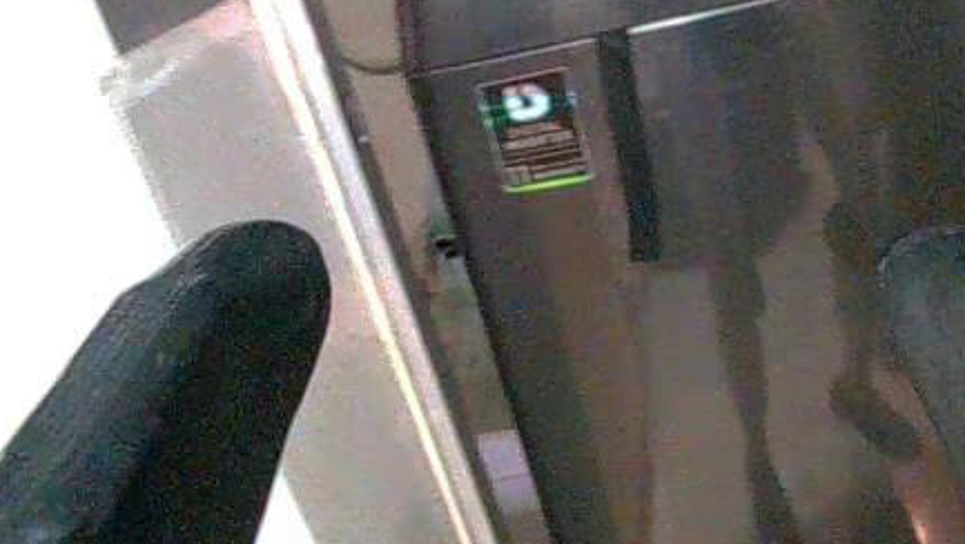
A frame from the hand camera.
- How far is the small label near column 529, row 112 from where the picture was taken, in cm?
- The depth is 42.5 cm.
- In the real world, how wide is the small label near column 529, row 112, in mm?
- Somewhere near 41 mm.
